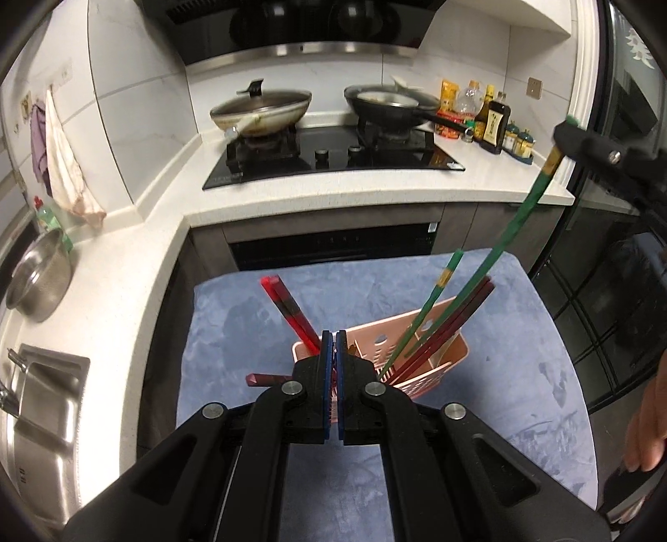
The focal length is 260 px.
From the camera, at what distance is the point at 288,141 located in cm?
74.2

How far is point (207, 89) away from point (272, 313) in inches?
38.03

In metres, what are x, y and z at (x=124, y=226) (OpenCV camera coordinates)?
(-0.564, -0.119, 0.508)

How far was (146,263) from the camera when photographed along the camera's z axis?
426mm

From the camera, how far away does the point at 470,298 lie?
0.660 feet

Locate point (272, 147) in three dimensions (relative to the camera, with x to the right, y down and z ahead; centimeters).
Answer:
(-19.7, -39.1, 73.1)

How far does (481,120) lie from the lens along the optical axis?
80.6 cm

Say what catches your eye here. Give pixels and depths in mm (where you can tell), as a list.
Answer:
- yellow band (442, 284)
- white L-shaped counter (325, 200): 579 mm
- sink (46, 396)
- pink slotted holder (437, 358)
- dark glass door (617, 292)
- blue cloth (521, 334): 371 mm

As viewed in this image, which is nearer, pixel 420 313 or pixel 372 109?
pixel 420 313

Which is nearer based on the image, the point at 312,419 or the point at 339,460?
the point at 312,419

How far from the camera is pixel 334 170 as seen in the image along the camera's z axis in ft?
2.095

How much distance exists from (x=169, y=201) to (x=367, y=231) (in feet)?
1.835

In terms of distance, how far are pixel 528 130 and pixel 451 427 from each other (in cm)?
122.0

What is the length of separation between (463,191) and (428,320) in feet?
1.590

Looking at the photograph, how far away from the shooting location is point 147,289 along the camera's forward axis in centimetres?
38.0

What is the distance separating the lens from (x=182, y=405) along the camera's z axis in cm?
30.5

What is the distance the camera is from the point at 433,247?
77.1 cm

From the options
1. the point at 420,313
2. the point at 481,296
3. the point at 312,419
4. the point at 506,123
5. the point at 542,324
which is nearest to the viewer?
the point at 312,419
